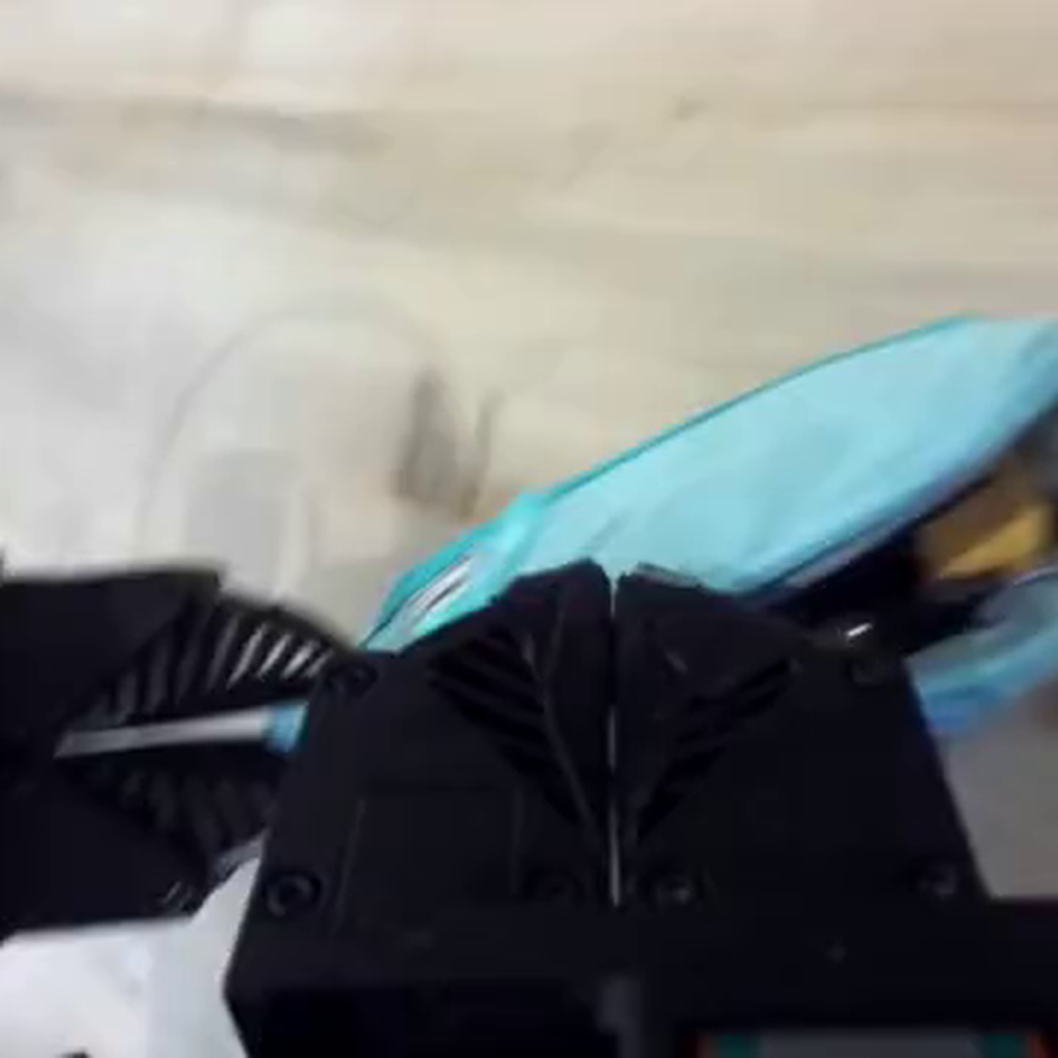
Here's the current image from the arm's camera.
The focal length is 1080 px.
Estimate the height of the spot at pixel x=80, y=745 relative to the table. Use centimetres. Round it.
12
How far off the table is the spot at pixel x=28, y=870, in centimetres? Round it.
14
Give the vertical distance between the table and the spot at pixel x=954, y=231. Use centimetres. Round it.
0
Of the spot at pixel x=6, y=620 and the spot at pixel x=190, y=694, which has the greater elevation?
spot at pixel x=6, y=620
